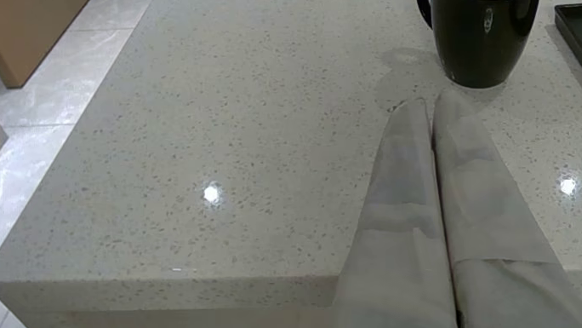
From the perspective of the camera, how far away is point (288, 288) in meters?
0.363

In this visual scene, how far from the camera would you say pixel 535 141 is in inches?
16.28

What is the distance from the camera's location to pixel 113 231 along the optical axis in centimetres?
40.8

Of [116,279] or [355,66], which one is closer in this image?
[116,279]

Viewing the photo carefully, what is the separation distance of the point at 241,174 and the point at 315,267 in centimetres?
10.5

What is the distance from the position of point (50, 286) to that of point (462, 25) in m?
0.349

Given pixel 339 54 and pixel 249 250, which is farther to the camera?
pixel 339 54

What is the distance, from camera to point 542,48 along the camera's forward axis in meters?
0.499

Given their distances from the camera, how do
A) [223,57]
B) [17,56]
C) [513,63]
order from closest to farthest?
[513,63], [223,57], [17,56]

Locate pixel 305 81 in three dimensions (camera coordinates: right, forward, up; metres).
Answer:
(0.015, 0.507, 0.076)

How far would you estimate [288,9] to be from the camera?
605 mm

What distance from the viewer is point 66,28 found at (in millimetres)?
2363

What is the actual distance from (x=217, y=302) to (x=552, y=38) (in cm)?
39.6

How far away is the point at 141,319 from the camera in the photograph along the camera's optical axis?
1.464ft

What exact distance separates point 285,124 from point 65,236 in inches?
7.06

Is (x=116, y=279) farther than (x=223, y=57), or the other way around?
(x=223, y=57)

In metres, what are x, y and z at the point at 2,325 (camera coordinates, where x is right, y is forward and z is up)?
(-0.634, 1.359, -0.361)

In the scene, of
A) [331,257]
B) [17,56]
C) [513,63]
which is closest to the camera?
[331,257]

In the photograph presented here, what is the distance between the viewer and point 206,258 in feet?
1.241

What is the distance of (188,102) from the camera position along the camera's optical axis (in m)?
0.501

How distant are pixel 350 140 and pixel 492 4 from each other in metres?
0.152

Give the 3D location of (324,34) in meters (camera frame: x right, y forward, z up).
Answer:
(0.036, 0.563, 0.132)

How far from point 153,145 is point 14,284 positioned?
13.6cm
